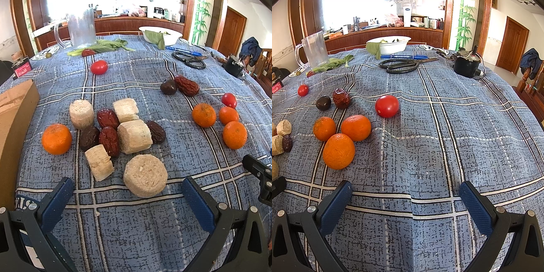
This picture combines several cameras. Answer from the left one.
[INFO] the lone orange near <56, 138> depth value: 104 millimetres
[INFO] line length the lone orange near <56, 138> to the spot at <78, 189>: 51 millimetres
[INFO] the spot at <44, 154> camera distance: 113 millimetres
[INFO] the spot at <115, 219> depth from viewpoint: 87 millimetres
